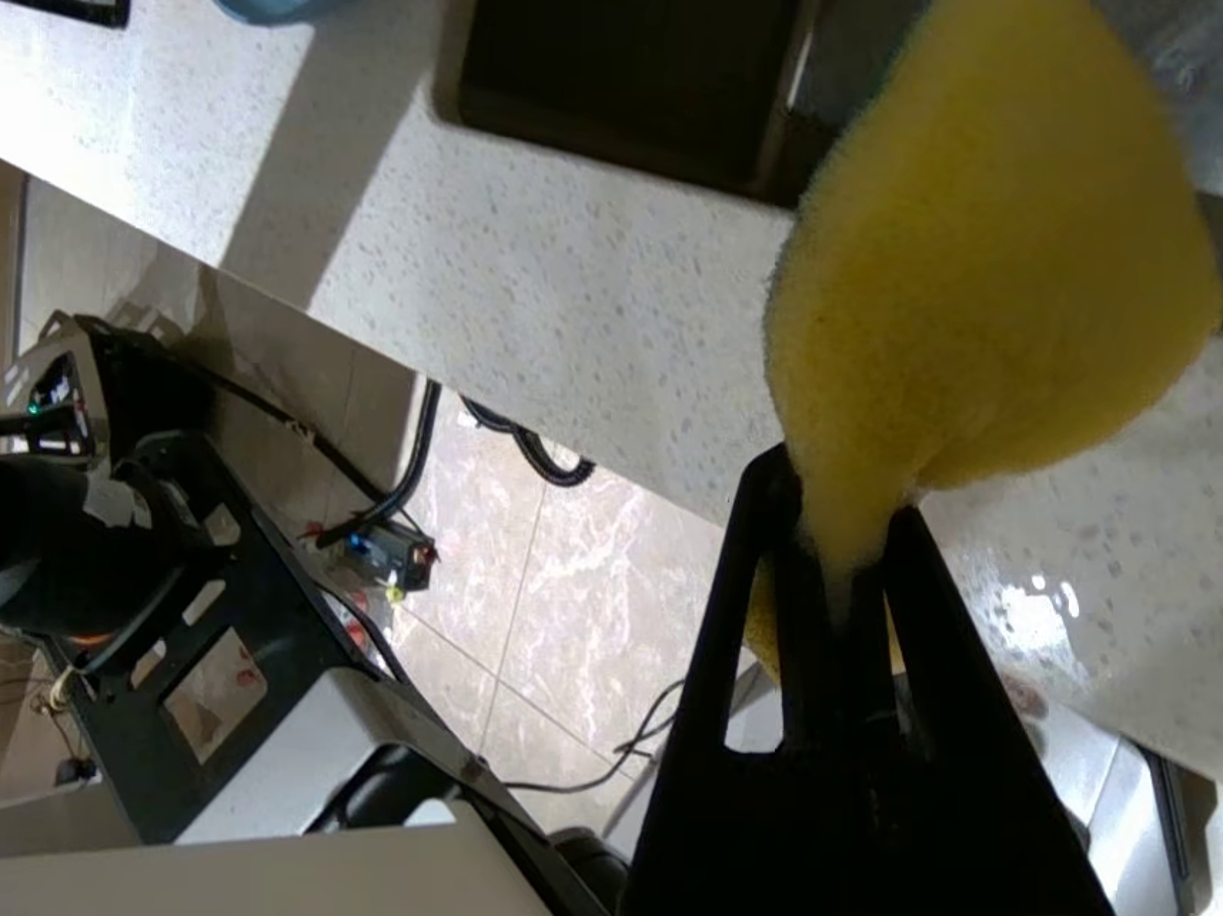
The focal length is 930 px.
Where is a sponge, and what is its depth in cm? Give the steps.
Location: (998, 294)
Opposite edges: (862, 116), (1061, 458)
Size in pixels = sqrt((1061 - 862)^2 + (458 - 116)^2) = 396 px
Real size ≈ 5.4 cm
Distance = focal length * real size / size in pixels = 930 * 5.4 / 396 = 12.7 cm
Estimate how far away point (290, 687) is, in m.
0.471
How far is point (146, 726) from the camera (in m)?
0.495
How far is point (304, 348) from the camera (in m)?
1.960
